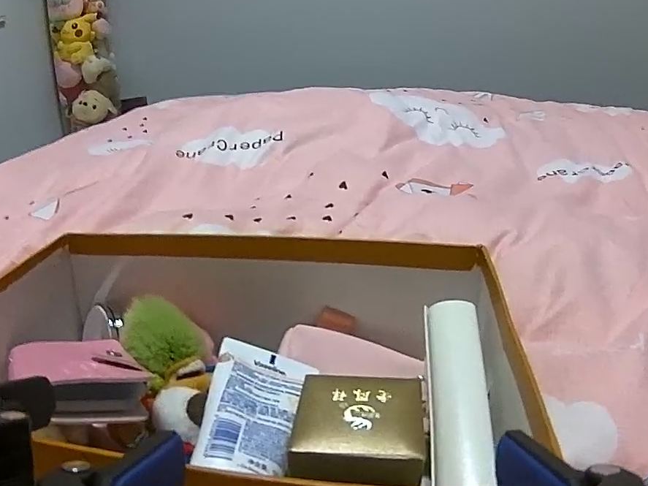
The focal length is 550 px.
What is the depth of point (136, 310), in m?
0.34
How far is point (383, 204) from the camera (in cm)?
56.5
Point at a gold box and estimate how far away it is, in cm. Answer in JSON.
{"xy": [356, 428], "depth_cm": 23.9}
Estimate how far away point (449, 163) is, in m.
0.73
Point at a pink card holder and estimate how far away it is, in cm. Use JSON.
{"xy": [64, 362], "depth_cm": 29.0}
